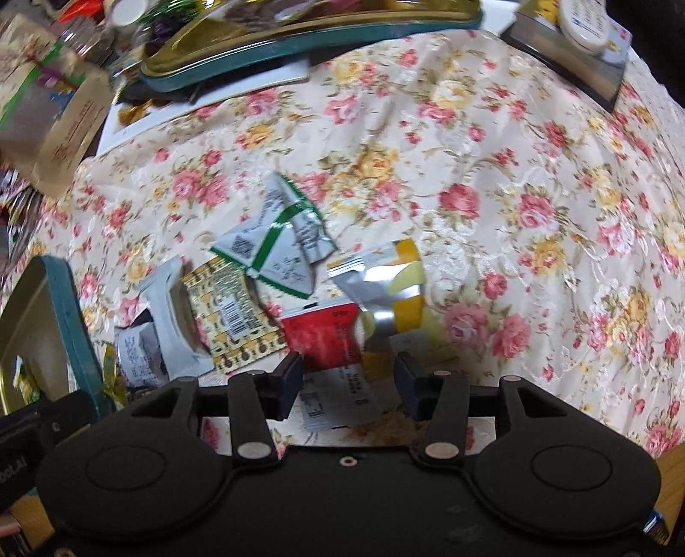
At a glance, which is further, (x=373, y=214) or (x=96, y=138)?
(x=96, y=138)

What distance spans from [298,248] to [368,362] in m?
0.073

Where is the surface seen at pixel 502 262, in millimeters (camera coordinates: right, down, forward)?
(91, -12, 176)

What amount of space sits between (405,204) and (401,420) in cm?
12.7

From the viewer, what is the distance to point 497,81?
0.186 metres

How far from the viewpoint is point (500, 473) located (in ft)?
0.152

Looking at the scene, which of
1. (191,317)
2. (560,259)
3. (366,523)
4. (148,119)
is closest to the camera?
(366,523)

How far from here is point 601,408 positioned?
150 mm

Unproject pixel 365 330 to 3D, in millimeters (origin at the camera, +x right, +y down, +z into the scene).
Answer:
(8, 26, 173)

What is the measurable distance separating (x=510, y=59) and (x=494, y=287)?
0.619 feet

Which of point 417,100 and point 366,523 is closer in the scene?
point 366,523

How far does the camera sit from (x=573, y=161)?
17.8cm

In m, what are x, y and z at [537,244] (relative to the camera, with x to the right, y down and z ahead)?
(0.116, -0.023, 0.174)

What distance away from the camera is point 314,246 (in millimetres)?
176

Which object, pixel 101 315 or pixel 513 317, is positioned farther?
pixel 101 315

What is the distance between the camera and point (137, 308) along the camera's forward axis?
0.204 meters

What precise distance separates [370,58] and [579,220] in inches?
7.25

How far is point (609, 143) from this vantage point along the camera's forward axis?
0.174 meters

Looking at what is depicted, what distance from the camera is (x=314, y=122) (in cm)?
20.5

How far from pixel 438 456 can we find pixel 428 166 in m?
0.171

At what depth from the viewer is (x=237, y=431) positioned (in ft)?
0.201

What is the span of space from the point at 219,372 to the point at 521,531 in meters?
0.185

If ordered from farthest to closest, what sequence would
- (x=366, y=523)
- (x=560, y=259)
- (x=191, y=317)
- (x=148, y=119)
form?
(x=148, y=119)
(x=191, y=317)
(x=560, y=259)
(x=366, y=523)
